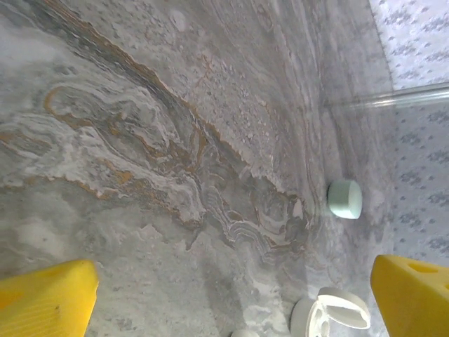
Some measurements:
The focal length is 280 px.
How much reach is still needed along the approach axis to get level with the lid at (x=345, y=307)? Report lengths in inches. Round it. About 4 in
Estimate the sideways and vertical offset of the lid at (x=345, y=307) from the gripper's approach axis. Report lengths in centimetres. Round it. Right by 10 cm, down by 14 cm
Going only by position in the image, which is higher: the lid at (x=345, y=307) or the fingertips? The fingertips
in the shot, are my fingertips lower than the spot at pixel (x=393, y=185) Yes
